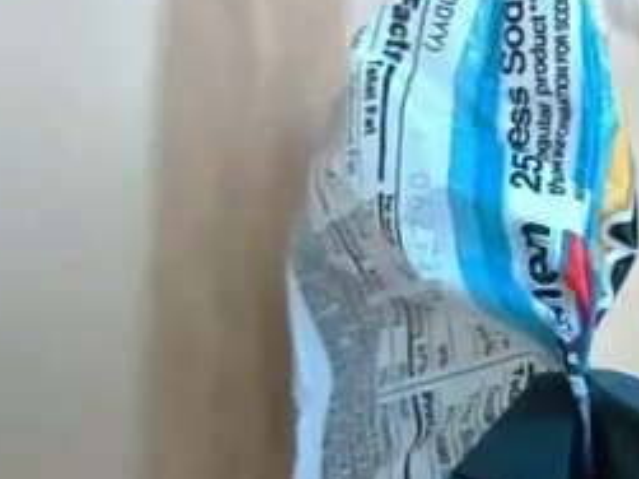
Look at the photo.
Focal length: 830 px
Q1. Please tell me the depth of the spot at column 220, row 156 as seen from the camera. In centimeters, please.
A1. About 17.8 cm.

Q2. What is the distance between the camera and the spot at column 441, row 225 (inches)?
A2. That's 4.2 in.

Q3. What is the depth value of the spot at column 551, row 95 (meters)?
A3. Depth: 0.106 m.

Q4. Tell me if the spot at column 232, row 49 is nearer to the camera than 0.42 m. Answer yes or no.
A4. yes

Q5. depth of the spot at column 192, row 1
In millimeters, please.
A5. The depth is 180 mm.

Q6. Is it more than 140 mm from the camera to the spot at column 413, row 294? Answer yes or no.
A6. no

